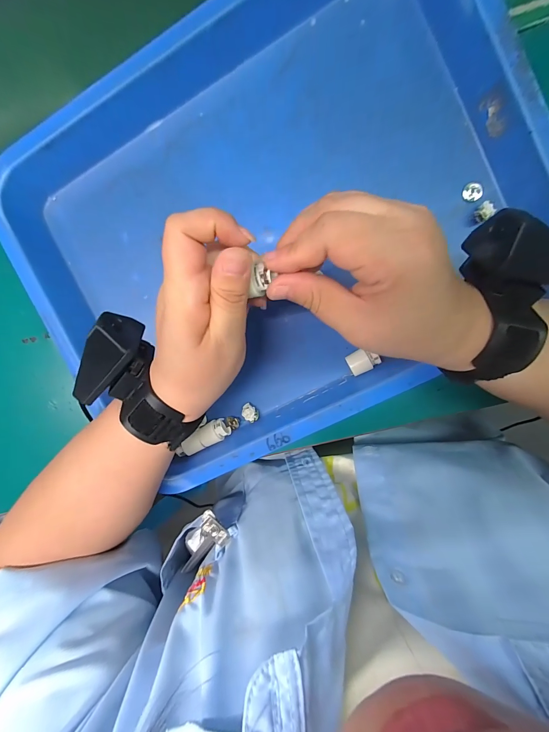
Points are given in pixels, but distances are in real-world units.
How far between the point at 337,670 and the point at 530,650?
0.08m

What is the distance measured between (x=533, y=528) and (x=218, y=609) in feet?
0.62

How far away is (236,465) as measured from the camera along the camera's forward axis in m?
0.27

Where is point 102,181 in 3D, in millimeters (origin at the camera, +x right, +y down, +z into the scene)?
(-171, -183, 303)

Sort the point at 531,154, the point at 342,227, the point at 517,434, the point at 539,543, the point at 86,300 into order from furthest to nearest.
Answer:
the point at 517,434, the point at 86,300, the point at 531,154, the point at 539,543, the point at 342,227

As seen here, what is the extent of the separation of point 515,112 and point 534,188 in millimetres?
56

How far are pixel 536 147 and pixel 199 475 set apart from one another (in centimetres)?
37.3

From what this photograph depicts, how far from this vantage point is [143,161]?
0.985ft

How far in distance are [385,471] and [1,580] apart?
28.8 cm

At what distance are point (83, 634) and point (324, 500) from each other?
0.580ft

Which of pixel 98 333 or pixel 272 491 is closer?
pixel 98 333

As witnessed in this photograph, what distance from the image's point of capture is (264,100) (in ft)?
0.91

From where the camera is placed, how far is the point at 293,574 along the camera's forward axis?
190mm

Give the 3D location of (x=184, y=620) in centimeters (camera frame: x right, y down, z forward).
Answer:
(-5.7, 16.1, 19.3)

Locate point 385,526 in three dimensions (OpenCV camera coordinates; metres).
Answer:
(0.075, 0.107, 0.205)

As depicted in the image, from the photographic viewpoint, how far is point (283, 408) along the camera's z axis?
0.30 m

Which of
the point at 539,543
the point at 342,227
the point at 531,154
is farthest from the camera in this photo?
the point at 531,154

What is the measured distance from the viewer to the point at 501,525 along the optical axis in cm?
17.9

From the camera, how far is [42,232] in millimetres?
305

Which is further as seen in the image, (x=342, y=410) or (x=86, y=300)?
(x=86, y=300)

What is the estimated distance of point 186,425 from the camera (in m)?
0.21

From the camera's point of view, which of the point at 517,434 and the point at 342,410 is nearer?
the point at 342,410

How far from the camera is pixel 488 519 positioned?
18.4cm
